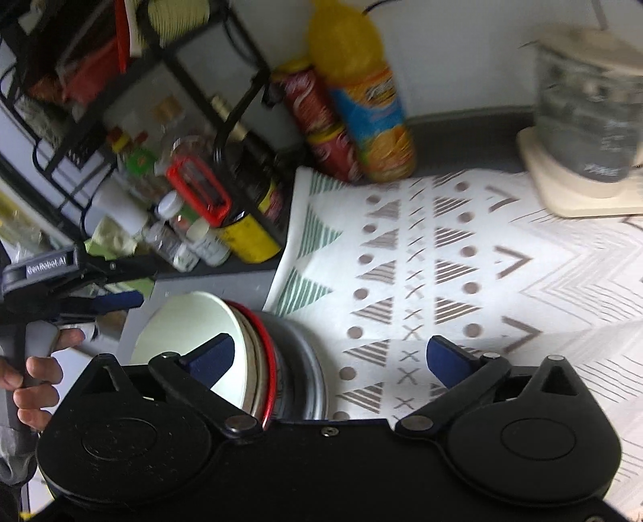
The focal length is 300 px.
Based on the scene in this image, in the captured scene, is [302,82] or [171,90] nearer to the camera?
[302,82]

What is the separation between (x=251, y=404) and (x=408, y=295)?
196mm

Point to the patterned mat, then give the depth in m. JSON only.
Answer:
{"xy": [462, 281], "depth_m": 0.291}

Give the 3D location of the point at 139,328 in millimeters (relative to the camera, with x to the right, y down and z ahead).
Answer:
(-361, 126, 477)

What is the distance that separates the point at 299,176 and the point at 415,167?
165 mm

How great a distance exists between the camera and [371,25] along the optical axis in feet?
0.798

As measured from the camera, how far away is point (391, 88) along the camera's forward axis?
298 mm

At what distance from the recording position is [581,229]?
0.252 metres

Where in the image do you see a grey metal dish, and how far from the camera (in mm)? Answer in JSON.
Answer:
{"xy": [305, 361], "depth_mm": 265}

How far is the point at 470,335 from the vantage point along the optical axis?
25.8 centimetres

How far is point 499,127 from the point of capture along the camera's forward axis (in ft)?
1.169

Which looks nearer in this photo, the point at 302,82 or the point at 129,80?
the point at 129,80

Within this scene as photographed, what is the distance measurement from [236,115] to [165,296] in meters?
0.364

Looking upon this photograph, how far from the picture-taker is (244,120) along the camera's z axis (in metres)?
0.382

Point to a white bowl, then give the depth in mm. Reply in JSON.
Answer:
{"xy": [189, 333], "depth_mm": 255}

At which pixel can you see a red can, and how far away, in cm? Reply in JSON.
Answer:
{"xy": [317, 129], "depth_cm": 37.3}

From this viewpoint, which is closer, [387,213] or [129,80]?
[129,80]

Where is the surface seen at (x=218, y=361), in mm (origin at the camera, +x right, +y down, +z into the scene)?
(-45, 40, 110)

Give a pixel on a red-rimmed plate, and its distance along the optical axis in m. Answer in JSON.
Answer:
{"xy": [270, 361], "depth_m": 0.212}

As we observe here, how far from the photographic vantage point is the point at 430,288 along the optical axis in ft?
0.991

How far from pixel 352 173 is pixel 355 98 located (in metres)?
0.140

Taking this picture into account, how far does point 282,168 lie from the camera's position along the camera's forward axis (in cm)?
41.9
